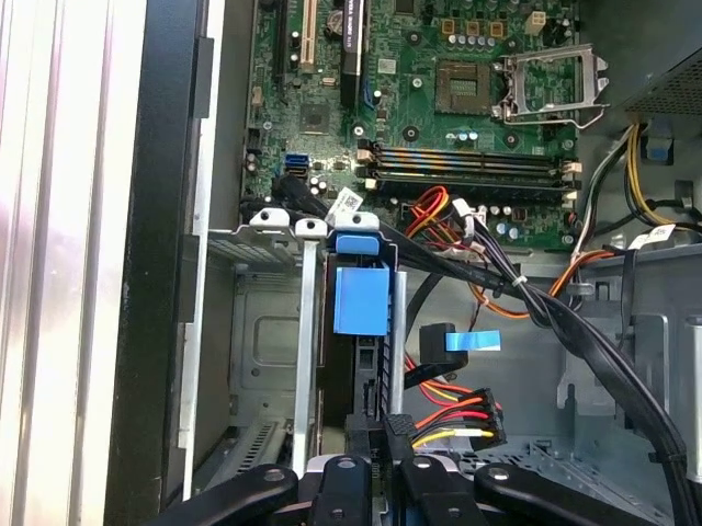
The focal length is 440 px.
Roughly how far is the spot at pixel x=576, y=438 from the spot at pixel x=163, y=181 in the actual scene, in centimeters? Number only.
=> 31.8
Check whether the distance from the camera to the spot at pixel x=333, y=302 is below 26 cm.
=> Yes.
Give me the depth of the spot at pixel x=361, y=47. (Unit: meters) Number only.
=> 0.255
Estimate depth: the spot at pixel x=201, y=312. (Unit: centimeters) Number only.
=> 16.0
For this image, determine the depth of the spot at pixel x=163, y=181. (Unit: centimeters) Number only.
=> 15.5
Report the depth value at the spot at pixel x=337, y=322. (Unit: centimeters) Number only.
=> 16.9
